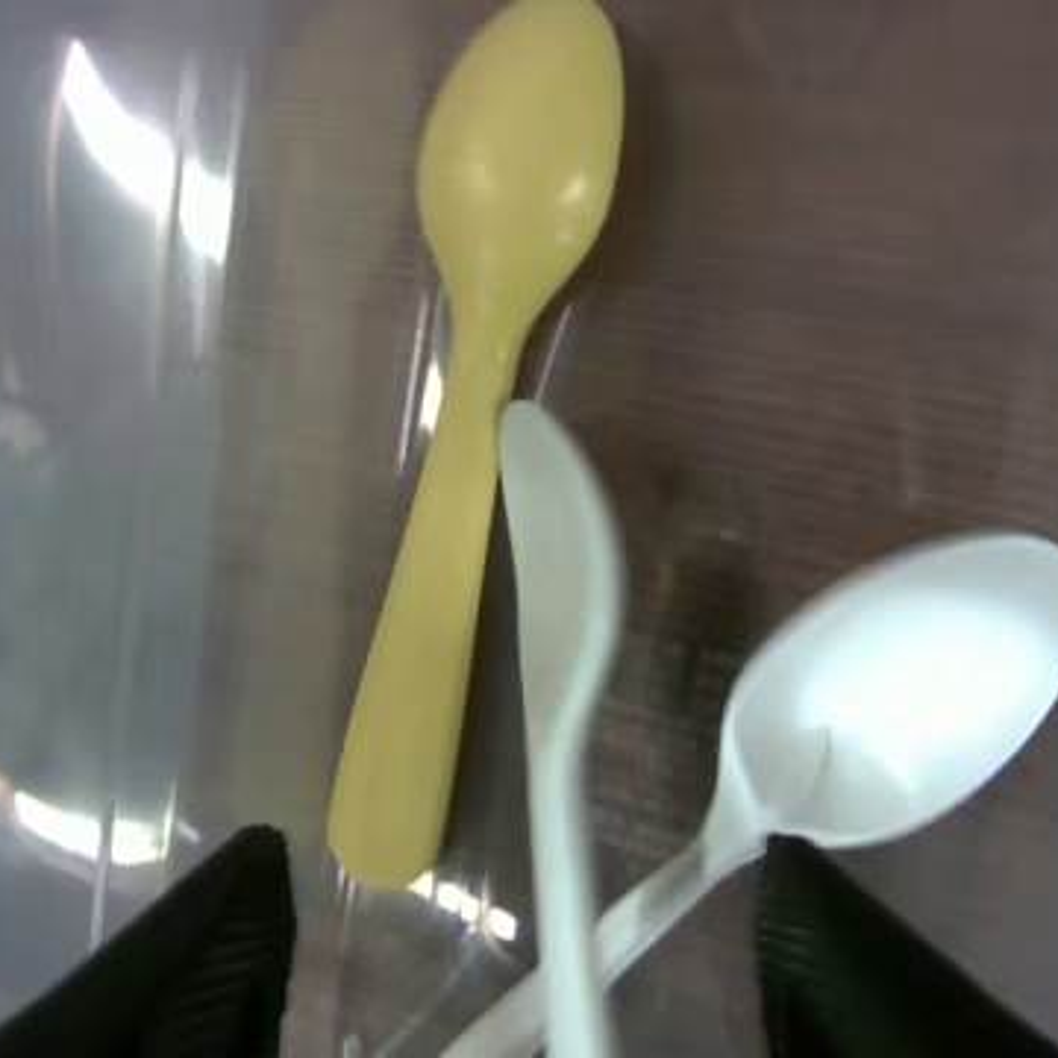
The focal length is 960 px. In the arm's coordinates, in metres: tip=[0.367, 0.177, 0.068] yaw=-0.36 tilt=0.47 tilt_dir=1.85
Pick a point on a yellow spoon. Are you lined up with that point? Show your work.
Yellow spoon: at (521, 142)
Going straight down, the gripper lands at: (649, 700)
Gap right in the image ≈ -0.019 m
Gap up in the image ≈ 0.094 m
Image right, in the arm's axes = (cos(yaw), sin(yaw)) = (cos(-0.36), sin(-0.36)) = (0.936, -0.352)
Image up, in the arm's axes = (-sin(yaw), cos(yaw)) = (0.352, 0.936)
Move = gap right × image right + gap up × image up = -0.019 × (0.936, -0.352) + 0.094 × (0.352, 0.936) = (0.015, 0.095) m
Target = tip + move = (0.367, 0.177) + (0.015, 0.095) = (0.382, 0.272) m
Distance to move = √(0.015² + 0.095²) = 0.096 m
Lined up (within 0.02 m)? 0.096 ≥ 0.02, so no
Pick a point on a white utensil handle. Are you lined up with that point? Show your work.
White utensil handle: at (627, 927)
Going straight down, the gripper lands at: (649, 700)
Gap right in the image ≈ -0.002 m
Gap up in the image ≈ -0.038 m
Image right, in the arm's axes = (cos(yaw), sin(yaw)) = (cos(-0.36), sin(-0.36)) = (0.936, -0.352)
Image up, in the arm's axes = (-sin(yaw), cos(yaw)) = (0.352, 0.936)
Move = gap right × image right + gap up × image up = -0.002 × (0.936, -0.352) + (-0.038) × (0.352, 0.936) = (-0.015, -0.035) m
Target = tip + move = (0.367, 0.177) + (-0.015, -0.035) = (0.352, 0.142) m
Distance to move = √((-0.015)² + (-0.035)²) = 0.038 m
Lined up (within 0.02 m)? 0.038 ≥ 0.02, so no
